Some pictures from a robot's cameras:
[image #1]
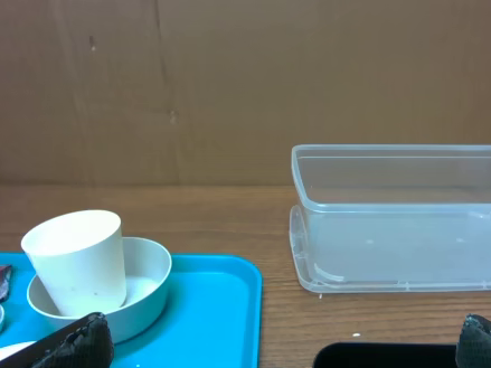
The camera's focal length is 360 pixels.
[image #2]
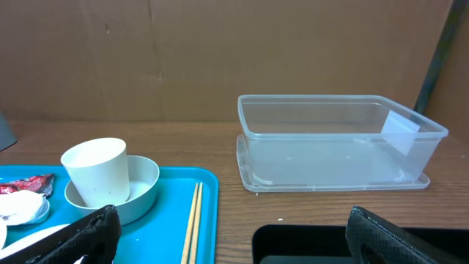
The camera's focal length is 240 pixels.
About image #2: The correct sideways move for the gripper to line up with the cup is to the left.
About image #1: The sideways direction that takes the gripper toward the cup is left.
